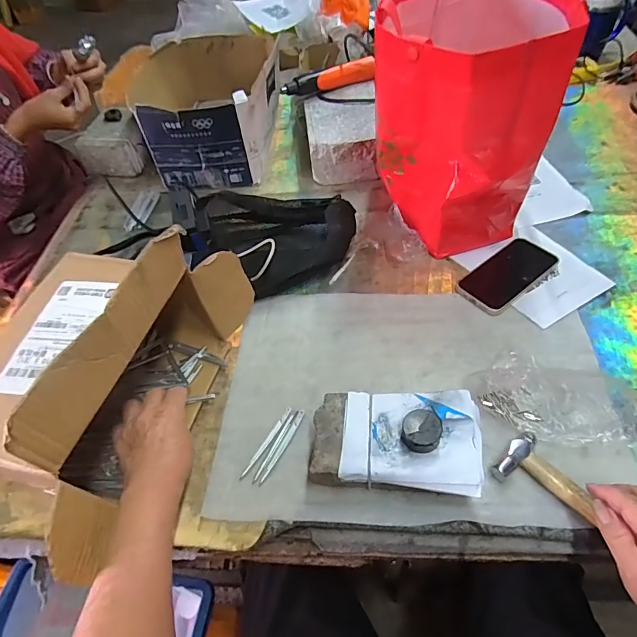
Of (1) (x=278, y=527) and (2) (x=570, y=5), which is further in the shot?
(2) (x=570, y=5)

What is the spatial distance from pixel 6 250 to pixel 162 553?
833 mm

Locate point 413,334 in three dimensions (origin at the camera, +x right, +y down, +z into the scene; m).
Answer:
(0.122, 0.021, 0.541)

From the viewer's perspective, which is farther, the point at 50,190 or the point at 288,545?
the point at 50,190

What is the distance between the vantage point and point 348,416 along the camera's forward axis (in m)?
0.45

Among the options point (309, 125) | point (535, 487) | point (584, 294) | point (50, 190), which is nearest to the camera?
point (535, 487)

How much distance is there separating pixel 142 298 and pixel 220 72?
665mm

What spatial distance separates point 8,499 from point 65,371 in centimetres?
25.6

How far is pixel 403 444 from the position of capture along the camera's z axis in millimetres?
423

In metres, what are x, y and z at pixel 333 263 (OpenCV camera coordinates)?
(0.024, -0.081, 0.641)

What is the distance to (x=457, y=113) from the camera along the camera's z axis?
1.514 ft

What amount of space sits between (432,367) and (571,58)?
354mm

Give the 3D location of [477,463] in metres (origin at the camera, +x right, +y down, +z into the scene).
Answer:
(0.152, 0.139, 0.400)

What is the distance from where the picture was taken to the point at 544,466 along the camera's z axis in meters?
0.42

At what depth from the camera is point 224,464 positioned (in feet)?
1.54

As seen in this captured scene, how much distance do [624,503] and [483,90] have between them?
40.4 centimetres

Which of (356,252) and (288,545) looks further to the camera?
(356,252)

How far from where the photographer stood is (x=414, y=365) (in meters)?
0.52

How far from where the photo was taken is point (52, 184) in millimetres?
969

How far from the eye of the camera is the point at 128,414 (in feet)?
1.43

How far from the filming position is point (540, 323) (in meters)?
0.54

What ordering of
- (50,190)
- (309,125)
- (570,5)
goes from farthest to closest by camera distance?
(50,190) → (309,125) → (570,5)

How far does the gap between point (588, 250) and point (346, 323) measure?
374mm
